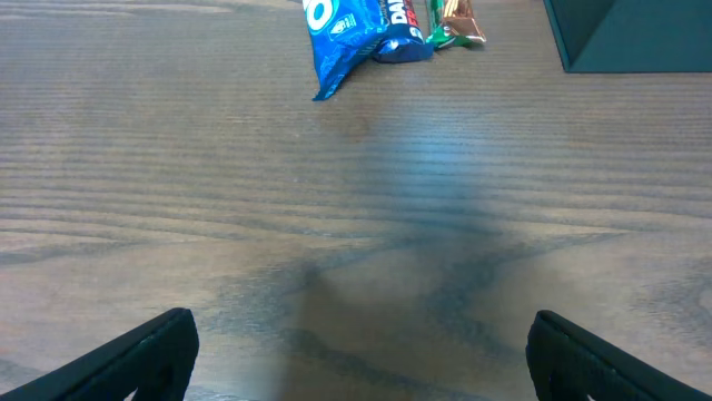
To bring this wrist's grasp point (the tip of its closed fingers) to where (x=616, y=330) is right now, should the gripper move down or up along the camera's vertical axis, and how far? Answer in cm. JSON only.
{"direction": "down", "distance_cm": 2.5}

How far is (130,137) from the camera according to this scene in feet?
0.719

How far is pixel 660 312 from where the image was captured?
16.5cm

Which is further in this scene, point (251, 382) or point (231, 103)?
point (231, 103)

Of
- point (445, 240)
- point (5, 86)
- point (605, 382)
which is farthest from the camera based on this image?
point (5, 86)

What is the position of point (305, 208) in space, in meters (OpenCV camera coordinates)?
(-0.029, 0.004, 0.195)

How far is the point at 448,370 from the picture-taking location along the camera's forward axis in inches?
6.25

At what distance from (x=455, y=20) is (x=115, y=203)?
23.0cm

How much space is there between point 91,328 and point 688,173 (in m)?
0.319

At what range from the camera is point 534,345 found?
92 mm

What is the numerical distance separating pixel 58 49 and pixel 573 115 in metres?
0.350

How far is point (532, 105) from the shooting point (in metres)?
0.219

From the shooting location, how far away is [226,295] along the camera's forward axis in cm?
17.6

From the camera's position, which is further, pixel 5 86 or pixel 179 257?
pixel 5 86

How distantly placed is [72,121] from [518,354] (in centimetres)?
28.7

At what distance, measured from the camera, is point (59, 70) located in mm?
246

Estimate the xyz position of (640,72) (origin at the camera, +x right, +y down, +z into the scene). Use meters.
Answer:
(0.178, -0.081, 0.226)

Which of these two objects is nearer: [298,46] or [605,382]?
[605,382]

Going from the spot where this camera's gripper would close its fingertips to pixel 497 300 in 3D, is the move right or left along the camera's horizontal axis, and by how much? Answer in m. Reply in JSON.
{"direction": "right", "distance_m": 0.067}

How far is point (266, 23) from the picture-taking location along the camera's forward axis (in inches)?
10.15

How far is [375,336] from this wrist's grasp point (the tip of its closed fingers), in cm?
7.7

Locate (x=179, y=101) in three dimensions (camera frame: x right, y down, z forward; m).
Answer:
(-0.115, -0.064, 0.230)

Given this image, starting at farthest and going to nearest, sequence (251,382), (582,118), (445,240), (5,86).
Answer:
(5,86)
(582,118)
(445,240)
(251,382)

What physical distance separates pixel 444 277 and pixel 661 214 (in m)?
0.120

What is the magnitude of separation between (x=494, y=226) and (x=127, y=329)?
0.188m

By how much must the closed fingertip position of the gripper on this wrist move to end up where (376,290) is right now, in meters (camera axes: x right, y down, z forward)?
(0.009, 0.009, 0.080)

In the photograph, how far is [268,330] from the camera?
0.169m
